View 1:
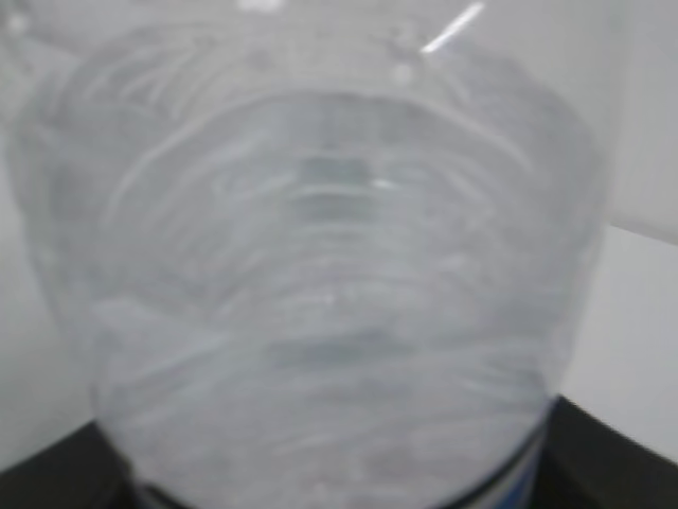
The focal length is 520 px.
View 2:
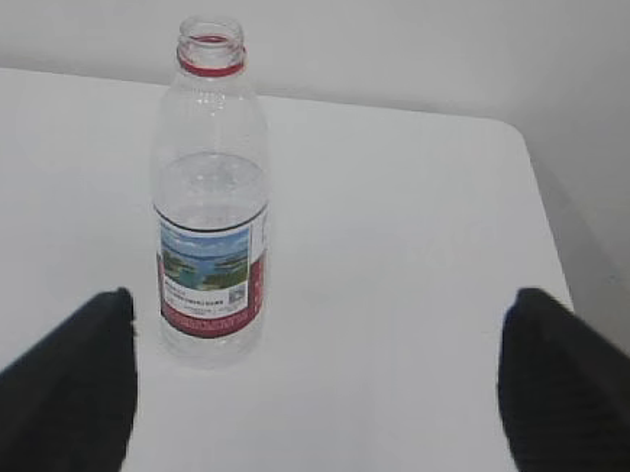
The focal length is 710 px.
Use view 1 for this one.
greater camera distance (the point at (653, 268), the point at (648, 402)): the point at (653, 268)
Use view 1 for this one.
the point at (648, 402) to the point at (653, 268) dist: 12 centimeters
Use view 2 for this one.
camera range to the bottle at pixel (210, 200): 36 centimeters
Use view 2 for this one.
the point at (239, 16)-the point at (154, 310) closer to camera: the point at (154, 310)
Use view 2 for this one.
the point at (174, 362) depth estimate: 46 centimeters
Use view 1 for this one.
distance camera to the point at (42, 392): 27 centimeters
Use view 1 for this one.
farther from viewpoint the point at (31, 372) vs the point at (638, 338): the point at (638, 338)
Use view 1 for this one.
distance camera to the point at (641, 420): 28 centimeters
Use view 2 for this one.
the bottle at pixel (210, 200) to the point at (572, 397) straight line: 28 centimeters
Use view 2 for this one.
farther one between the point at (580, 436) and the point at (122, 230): the point at (122, 230)
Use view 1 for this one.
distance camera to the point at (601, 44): 34 centimeters
